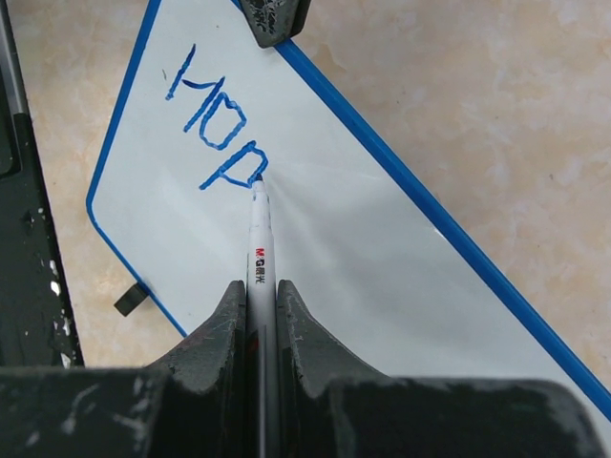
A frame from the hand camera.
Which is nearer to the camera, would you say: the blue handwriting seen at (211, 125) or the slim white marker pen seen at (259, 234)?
The slim white marker pen
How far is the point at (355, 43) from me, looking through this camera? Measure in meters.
Roughly 0.340 meters
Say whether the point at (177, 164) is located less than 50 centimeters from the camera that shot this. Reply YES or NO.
YES
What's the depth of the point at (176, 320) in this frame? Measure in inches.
Roughly 11.4 inches
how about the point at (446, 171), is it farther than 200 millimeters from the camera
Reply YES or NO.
YES
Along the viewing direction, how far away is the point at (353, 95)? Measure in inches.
Roughly 13.3 inches
